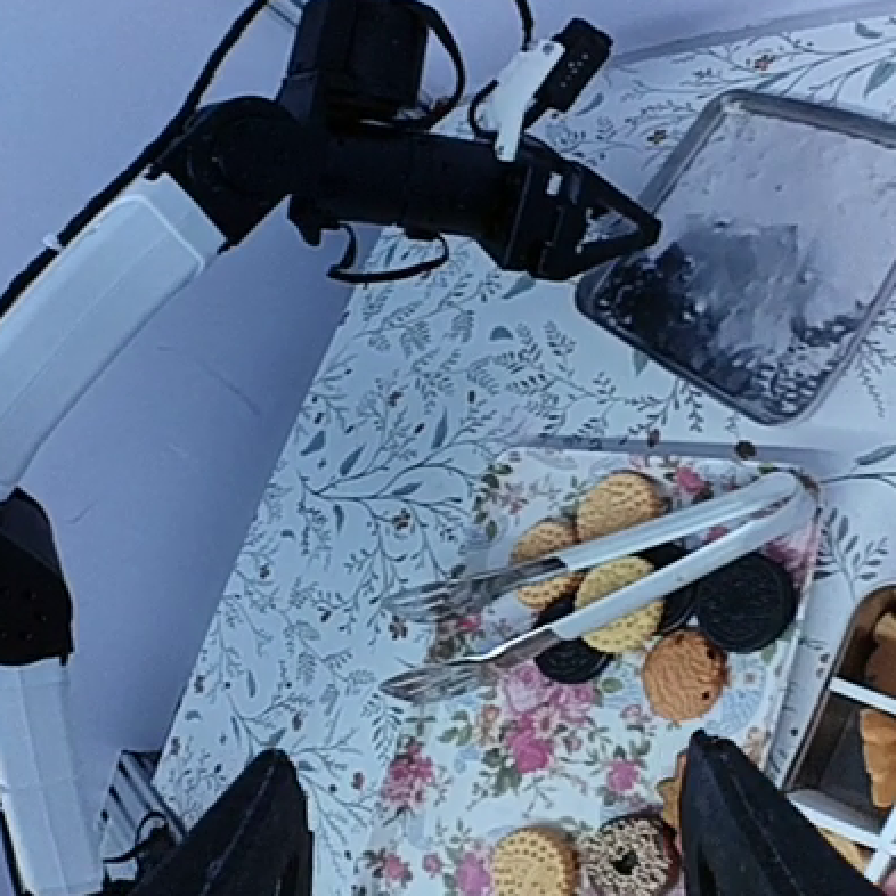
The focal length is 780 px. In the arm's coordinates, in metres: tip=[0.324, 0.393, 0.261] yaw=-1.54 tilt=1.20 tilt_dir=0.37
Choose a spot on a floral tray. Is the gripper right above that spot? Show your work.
Floral tray: at (509, 755)
Spot straight below the gripper: (881, 796)
Error right in the image ≈ -0.196 m
Error up in the image ≈ 0.053 m
Image right, in the arm's axes = (cos(yaw), sin(yaw)) = (cos(-1.54), sin(-1.54)) = (0.031, -1.000)
Image up, in the arm's axes = (-sin(yaw), cos(yaw)) = (1.000, 0.031)
Move = error right * image right + error up * image up = -0.196 * (0.031, -1.000) + 0.053 * (1.000, 0.031) = (0.047, 0.198) m
Goal = tip + move = (0.324, 0.393) + (0.047, 0.198) = (0.371, 0.591) m
Distance to move = sqrt(0.047^2 + 0.198^2) = 0.204 m
Lined up (within 0.02 m)? 0.204 >= 0.02, so no
